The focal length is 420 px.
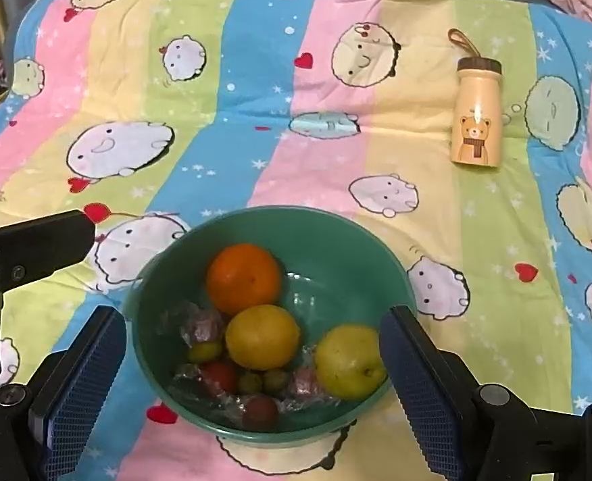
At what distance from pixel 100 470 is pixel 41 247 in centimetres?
24.7

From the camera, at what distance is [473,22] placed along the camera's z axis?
1.630 feet

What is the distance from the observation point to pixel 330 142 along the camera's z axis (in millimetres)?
563

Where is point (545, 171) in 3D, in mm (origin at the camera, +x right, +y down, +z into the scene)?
(369, -91, 529)

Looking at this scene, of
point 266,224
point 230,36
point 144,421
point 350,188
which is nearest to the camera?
point 144,421

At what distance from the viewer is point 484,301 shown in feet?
1.245

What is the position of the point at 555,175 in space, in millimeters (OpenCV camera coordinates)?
(386, -84, 525)

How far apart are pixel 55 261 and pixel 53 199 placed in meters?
0.440

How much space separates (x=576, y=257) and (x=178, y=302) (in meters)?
0.448

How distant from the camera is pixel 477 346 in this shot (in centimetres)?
34.7

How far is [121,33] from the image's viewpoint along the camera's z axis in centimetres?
58.0

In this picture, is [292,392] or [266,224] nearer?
[292,392]

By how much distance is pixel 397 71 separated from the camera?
21.02 inches

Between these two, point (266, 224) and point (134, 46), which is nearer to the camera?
point (266, 224)

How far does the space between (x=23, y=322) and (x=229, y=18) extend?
0.498 metres

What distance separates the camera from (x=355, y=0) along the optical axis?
1.662 feet

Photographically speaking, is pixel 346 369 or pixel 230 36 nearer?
pixel 346 369

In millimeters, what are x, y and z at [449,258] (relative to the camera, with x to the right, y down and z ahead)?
(161, 21, 416)

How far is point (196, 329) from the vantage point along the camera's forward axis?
34.0cm

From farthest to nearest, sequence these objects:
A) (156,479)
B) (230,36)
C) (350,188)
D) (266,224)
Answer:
1. (230,36)
2. (350,188)
3. (266,224)
4. (156,479)

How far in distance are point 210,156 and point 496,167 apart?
396 mm

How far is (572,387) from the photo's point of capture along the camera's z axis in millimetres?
315

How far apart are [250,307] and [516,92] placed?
1.531 ft
